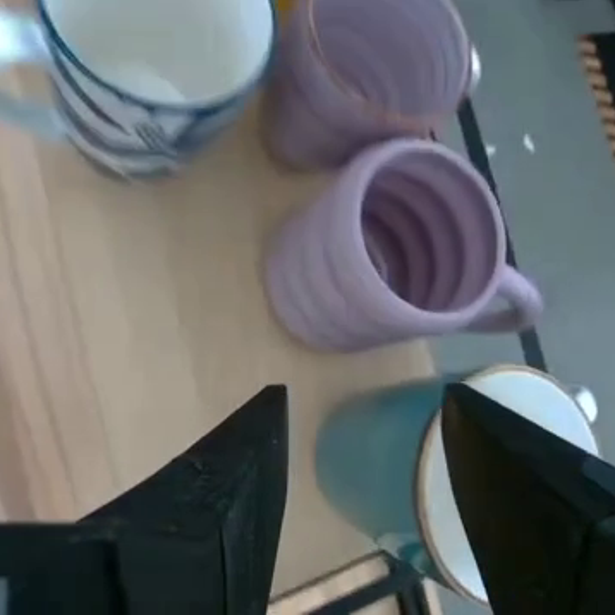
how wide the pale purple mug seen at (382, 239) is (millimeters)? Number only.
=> 82
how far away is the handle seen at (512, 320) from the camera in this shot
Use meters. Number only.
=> 0.275
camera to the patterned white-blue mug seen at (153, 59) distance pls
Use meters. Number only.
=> 0.194
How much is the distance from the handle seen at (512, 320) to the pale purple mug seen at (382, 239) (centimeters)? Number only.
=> 7.7
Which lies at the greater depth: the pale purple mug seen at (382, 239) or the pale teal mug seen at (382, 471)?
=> pale purple mug
